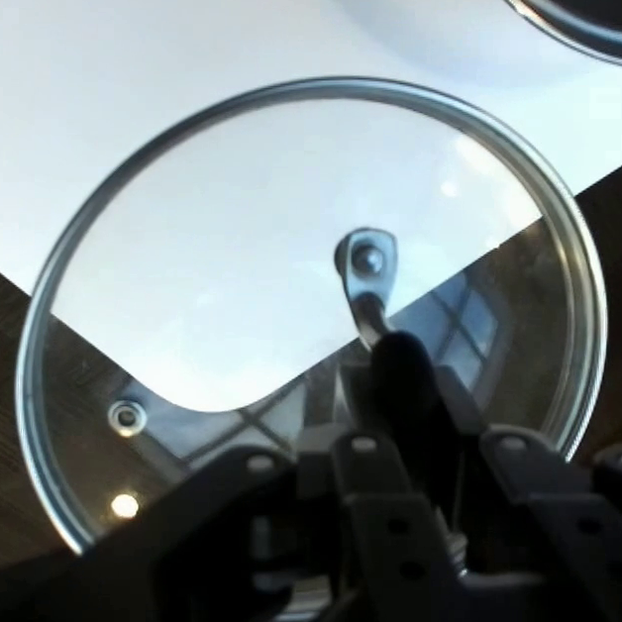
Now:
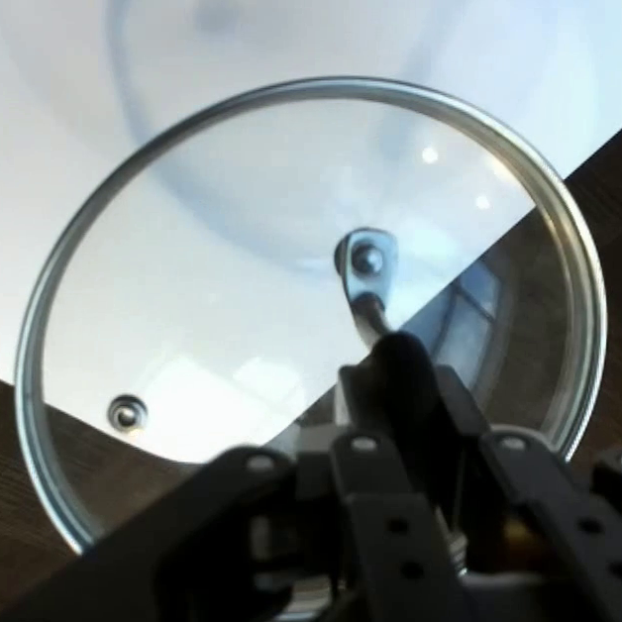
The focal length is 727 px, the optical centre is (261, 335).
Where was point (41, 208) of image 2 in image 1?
hidden
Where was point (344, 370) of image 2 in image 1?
moved
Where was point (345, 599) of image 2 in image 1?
on the gripper
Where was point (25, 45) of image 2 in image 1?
[135, 67]
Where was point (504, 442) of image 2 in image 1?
on the gripper
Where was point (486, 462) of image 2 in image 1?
on the gripper
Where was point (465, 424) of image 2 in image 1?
on the gripper
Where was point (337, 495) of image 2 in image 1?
on the gripper
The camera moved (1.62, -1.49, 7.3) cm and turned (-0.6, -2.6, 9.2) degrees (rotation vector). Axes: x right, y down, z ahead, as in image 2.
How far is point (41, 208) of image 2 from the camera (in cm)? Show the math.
Same point in image 1: hidden, so can't triangulate
Depth by eye ≈ 24.0 cm
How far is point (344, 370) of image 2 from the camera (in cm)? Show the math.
Same point in image 1: it moved, so can't triangulate
Depth by eye ≈ 16.4 cm
